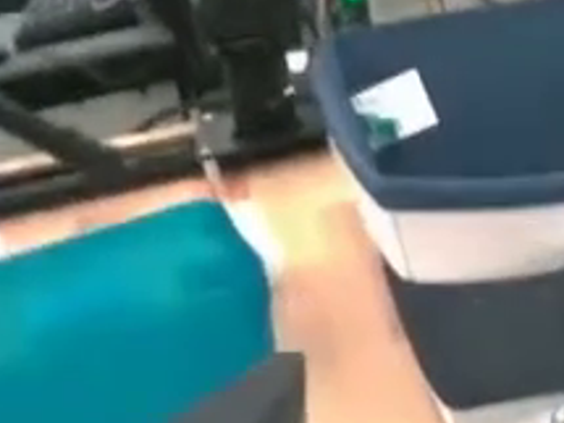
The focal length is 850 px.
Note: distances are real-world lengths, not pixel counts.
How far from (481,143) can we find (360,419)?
0.714 feet

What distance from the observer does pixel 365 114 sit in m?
0.51

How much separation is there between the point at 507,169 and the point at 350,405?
0.21m

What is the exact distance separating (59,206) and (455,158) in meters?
0.38

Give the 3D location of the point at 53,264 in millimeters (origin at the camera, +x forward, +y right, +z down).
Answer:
(494, -124, 30)

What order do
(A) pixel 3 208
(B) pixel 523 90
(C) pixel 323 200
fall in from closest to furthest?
(B) pixel 523 90 < (C) pixel 323 200 < (A) pixel 3 208

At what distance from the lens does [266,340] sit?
40.7 cm

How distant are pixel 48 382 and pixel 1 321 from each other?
0.12 metres

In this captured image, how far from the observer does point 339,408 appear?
400 millimetres

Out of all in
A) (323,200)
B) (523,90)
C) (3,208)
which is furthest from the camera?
(3,208)

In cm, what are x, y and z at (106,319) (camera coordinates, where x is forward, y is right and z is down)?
(50.0, -9.7, 6.2)

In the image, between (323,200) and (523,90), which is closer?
(523,90)

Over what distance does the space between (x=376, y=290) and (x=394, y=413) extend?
12.2 centimetres

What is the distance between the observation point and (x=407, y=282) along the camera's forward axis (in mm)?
291

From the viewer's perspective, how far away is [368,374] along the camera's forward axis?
419 millimetres

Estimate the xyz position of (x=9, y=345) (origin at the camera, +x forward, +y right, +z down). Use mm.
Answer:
(489, -146, 74)

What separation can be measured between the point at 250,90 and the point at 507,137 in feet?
0.92

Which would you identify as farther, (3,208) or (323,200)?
(3,208)

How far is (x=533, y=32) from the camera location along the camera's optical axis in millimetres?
510

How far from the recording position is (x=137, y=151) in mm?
790

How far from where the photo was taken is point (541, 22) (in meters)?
0.51

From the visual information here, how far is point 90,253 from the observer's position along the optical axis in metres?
0.50
